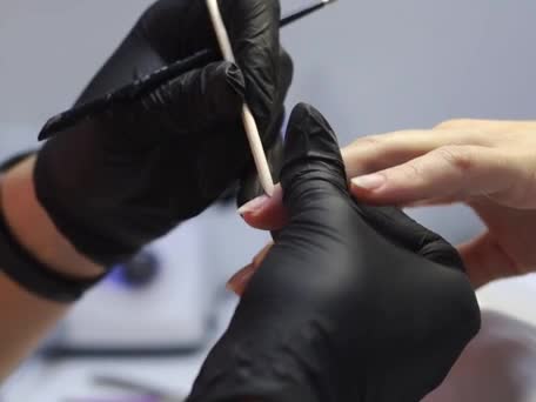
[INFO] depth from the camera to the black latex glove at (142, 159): 53.0 cm
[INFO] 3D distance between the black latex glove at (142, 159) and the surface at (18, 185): 10.0 cm
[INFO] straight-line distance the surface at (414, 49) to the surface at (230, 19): 20.9 cm
